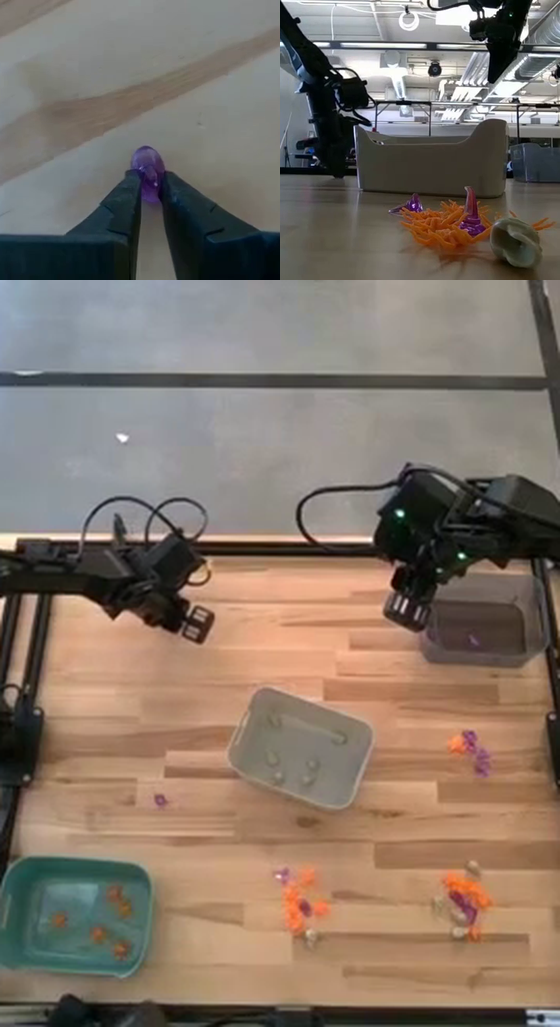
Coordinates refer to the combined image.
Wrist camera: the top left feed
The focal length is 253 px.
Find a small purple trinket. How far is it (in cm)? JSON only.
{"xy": [147, 169], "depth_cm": 8.8}
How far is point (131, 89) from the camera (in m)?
0.085
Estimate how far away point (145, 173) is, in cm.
8.9
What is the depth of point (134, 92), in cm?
8.6
